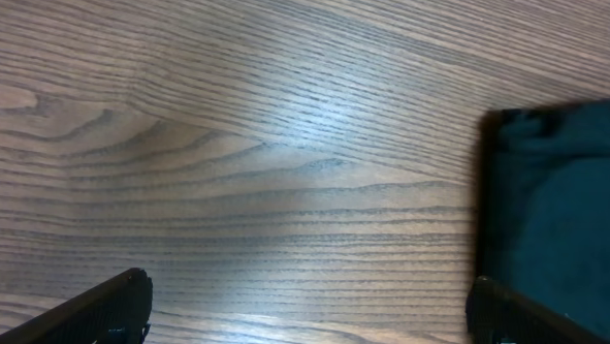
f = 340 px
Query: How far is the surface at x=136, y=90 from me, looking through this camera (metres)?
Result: 0.202
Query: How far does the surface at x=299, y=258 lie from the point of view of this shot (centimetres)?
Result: 23.4
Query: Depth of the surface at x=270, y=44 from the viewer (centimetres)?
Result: 21.1
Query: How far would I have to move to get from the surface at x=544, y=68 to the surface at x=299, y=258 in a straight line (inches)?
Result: 9.0
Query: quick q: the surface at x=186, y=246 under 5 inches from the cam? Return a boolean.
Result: false
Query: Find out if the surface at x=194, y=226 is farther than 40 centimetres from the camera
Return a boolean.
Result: false
